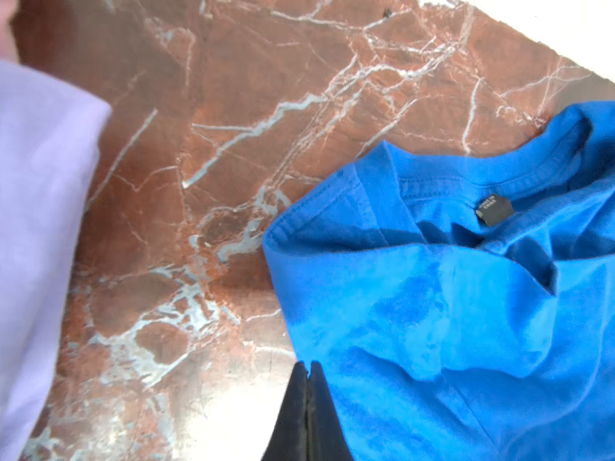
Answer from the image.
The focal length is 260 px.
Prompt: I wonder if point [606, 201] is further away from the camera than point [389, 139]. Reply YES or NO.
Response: YES

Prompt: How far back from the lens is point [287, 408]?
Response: roughly 7.1 cm

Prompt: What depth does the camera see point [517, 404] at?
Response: roughly 14.8 cm

